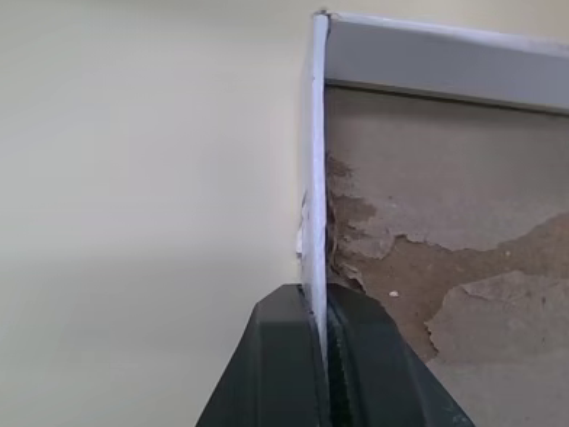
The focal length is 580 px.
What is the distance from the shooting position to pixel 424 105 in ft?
0.409

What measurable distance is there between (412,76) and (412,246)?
1.35 inches

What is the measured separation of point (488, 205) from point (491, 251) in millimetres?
10

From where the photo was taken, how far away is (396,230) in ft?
0.371

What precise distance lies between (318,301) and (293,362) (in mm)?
15

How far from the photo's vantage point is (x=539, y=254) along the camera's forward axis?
11.8cm

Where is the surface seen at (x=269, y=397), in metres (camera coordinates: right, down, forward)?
(-0.002, 0.021, 0.064)

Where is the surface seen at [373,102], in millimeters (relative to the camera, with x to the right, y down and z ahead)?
(18, -23, 121)

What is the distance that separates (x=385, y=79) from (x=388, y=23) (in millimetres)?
12

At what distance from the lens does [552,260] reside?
0.119 meters

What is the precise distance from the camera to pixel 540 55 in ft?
0.376

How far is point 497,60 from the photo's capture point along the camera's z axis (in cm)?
11.7

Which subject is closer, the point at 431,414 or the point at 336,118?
the point at 431,414

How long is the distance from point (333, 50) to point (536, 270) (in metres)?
0.060

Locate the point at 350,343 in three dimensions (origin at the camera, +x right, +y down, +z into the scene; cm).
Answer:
(0.8, 1.7, 7.2)

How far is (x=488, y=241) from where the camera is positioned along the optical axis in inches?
4.60

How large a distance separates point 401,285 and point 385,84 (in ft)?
0.134

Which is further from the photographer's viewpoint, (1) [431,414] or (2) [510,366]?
(2) [510,366]

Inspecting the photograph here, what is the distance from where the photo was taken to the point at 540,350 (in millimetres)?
112

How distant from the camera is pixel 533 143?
5.08 inches
